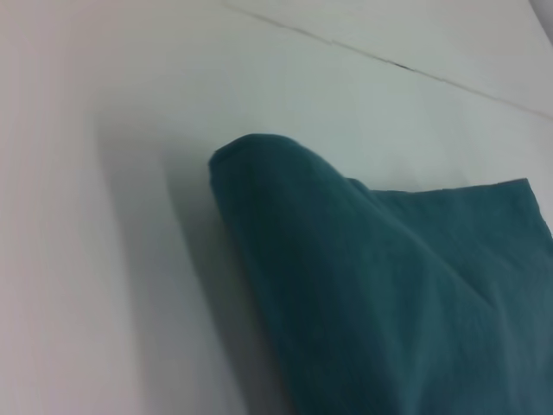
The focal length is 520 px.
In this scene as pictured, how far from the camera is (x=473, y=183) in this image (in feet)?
1.39

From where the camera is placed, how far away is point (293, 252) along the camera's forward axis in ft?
0.70

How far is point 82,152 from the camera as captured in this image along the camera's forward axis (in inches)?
8.62

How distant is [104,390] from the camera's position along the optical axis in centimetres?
18.1

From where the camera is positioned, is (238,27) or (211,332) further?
(238,27)

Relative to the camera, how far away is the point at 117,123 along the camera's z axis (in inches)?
9.37

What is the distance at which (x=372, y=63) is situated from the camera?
1.359 ft

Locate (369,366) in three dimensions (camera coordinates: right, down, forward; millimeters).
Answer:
(37, 59, 200)

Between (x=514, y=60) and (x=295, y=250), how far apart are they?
21.44 inches

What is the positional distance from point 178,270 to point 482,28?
0.54 meters

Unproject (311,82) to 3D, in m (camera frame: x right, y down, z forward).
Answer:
(0.027, -0.085, 0.349)

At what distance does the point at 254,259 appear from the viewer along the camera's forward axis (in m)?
0.22

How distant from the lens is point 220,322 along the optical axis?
222 millimetres

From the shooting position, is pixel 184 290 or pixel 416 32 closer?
pixel 184 290

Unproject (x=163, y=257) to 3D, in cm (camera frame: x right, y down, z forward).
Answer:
(-4.4, 1.9, 21.8)

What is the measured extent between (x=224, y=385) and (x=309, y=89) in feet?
0.67

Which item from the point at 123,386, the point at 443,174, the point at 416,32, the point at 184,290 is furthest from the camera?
the point at 416,32

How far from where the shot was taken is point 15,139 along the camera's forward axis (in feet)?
0.67

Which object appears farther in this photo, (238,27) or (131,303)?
(238,27)

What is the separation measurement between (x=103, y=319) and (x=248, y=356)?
63 mm

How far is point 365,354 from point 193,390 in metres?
0.07

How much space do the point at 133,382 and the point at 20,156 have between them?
0.10 meters

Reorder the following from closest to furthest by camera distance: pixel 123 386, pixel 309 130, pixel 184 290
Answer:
1. pixel 123 386
2. pixel 184 290
3. pixel 309 130
